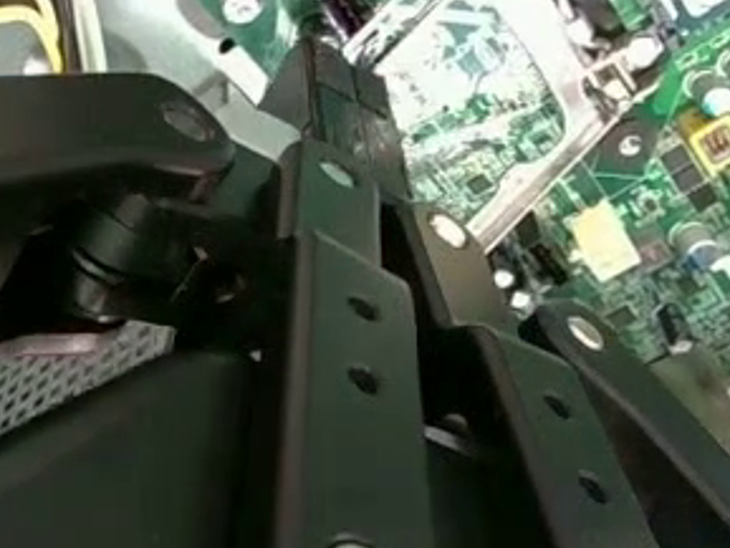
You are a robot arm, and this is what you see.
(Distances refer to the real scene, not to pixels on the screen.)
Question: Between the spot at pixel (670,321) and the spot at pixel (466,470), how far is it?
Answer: Around 16.2 cm

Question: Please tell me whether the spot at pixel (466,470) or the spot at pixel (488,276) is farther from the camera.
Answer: The spot at pixel (488,276)

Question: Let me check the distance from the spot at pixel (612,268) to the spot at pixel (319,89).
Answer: Around 9.4 cm

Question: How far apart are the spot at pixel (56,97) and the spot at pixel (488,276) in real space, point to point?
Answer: Around 6.1 cm

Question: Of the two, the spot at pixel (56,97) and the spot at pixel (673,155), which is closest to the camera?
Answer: The spot at pixel (56,97)

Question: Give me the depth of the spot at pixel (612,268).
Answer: Around 22.3 cm

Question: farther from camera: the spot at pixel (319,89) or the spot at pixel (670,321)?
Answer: The spot at pixel (670,321)

